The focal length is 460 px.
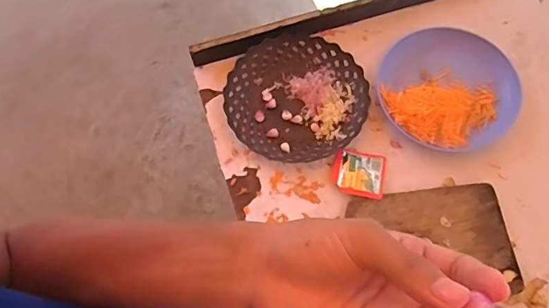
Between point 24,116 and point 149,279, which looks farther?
point 24,116

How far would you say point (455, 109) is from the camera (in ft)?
2.412

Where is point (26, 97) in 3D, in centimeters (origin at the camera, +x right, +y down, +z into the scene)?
(-92.1, -21.0, 171.3)

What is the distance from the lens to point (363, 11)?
0.808 metres

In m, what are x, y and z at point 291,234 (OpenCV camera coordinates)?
(0.009, 0.044, 0.250)

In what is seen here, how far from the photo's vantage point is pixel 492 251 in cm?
65.2

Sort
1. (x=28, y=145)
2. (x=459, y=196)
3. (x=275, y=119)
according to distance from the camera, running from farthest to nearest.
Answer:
(x=28, y=145) > (x=275, y=119) > (x=459, y=196)

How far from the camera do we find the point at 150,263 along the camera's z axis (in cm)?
29.3

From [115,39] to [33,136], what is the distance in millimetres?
517

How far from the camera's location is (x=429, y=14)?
2.684 ft

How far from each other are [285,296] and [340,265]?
3.8 centimetres

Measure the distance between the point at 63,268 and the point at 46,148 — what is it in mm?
1489

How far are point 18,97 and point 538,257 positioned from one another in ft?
5.689

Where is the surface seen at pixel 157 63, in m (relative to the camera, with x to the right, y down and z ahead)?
(-0.441, -0.340, 1.737)

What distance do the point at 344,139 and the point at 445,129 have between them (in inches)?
6.23

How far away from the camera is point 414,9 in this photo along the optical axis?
32.68 inches

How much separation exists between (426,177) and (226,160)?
0.318m

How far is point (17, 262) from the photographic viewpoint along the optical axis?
32.7 centimetres

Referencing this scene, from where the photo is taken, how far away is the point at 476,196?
2.239ft

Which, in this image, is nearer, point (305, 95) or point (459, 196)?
point (459, 196)

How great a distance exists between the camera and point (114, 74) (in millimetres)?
1719

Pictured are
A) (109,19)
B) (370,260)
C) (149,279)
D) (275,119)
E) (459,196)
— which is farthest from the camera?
(109,19)

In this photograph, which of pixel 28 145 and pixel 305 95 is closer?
pixel 305 95
